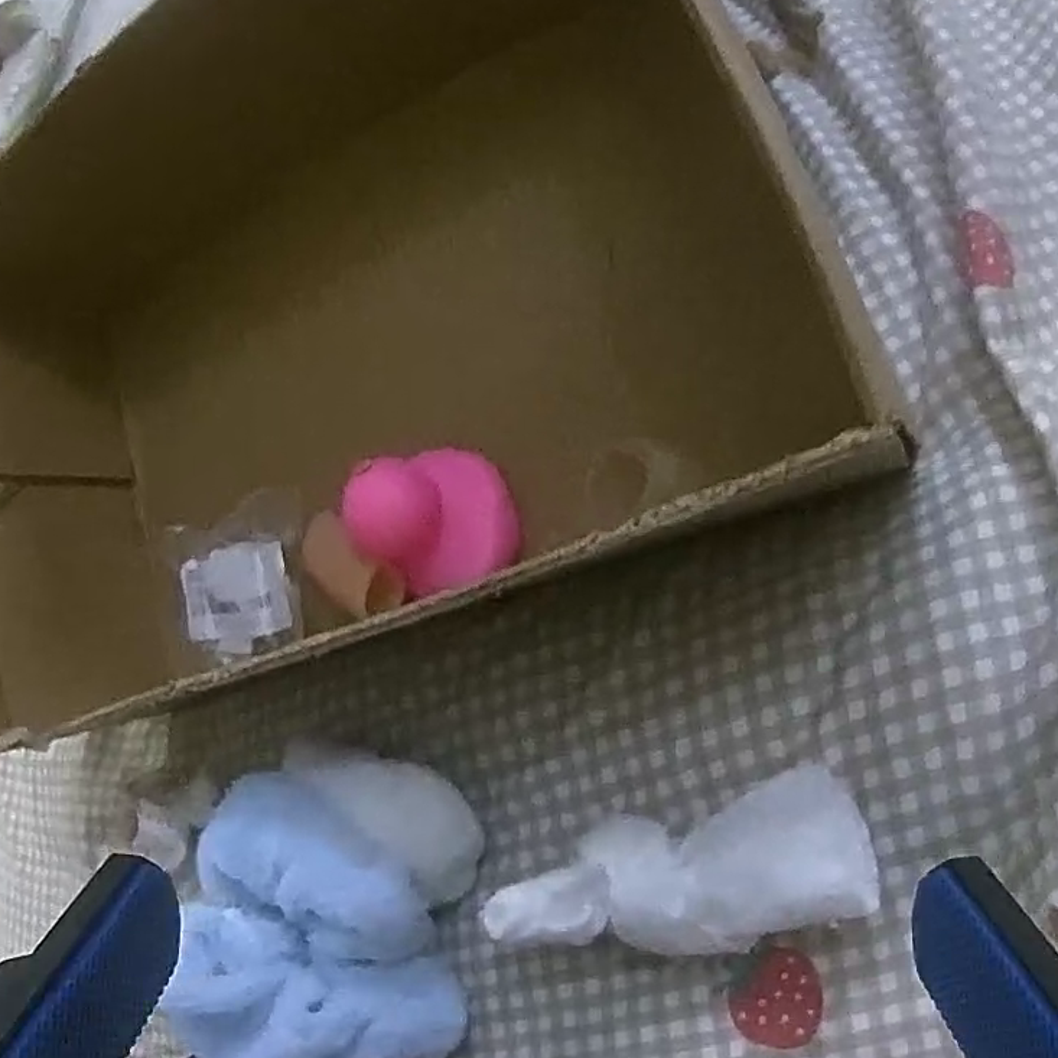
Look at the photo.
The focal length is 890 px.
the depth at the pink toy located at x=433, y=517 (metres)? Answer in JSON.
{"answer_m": 0.244}
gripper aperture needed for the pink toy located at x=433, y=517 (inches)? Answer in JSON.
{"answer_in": 1.8}
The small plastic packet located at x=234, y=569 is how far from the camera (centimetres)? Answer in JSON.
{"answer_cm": 30.0}
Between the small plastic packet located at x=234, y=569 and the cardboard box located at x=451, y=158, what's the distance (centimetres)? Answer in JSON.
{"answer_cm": 16.0}
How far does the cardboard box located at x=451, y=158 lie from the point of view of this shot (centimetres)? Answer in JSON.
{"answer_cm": 26.5}
